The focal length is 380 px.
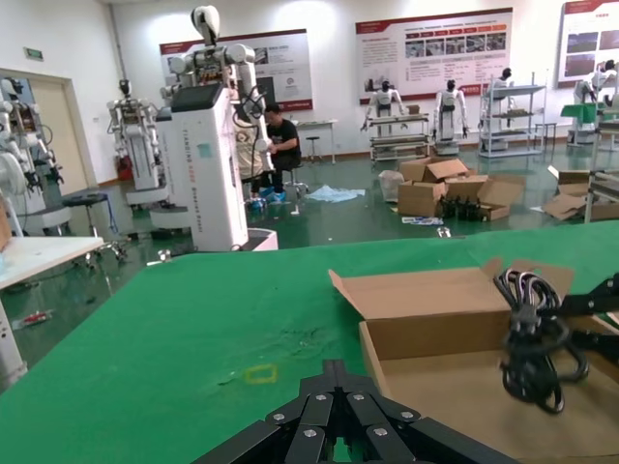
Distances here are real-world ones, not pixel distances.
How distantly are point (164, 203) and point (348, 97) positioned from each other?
12.526 ft

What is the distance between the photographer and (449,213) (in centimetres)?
402.4

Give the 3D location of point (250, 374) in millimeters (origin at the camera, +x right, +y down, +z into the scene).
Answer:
(-73, 189, 496)

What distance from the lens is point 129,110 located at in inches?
181.96

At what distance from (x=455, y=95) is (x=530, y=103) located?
1.411 m

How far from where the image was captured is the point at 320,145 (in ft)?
22.613

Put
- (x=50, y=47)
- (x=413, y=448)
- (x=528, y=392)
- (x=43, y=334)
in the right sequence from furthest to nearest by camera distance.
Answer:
(x=50, y=47) → (x=43, y=334) → (x=528, y=392) → (x=413, y=448)

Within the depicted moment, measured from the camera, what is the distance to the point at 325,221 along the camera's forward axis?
412.5 cm

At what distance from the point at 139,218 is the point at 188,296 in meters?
4.505

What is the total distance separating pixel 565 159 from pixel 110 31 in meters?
7.858

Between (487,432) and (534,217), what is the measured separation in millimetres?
3870

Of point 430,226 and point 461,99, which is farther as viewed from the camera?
point 461,99

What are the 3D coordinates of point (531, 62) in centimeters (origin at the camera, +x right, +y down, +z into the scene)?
(373.5, -279.2, 624.1)

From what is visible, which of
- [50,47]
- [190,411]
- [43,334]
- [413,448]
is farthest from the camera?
[50,47]

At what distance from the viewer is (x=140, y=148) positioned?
4660mm

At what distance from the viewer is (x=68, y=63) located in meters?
5.803

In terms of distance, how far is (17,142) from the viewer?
11.943ft

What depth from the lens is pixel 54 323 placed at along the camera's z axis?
266.3 centimetres

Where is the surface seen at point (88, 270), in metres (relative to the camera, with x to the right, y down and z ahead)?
(-2.035, 0.373, 3.510)

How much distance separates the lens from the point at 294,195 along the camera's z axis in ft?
16.503

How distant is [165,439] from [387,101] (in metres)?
6.421

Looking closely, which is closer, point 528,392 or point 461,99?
point 528,392

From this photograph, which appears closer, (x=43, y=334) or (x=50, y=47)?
(x=43, y=334)
